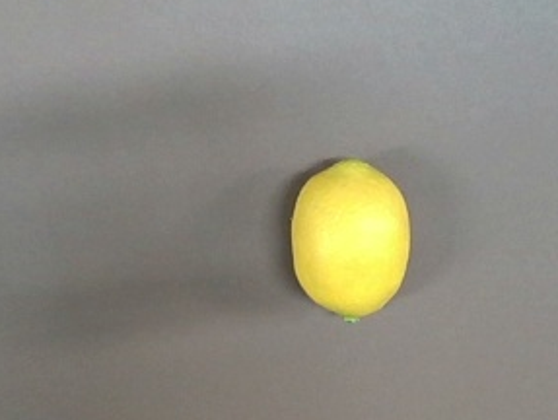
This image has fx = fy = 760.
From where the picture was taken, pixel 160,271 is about 430 mm away.
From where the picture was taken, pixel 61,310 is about 436 mm away.
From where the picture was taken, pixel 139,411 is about 450 mm away.
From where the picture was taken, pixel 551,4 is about 396 mm away.
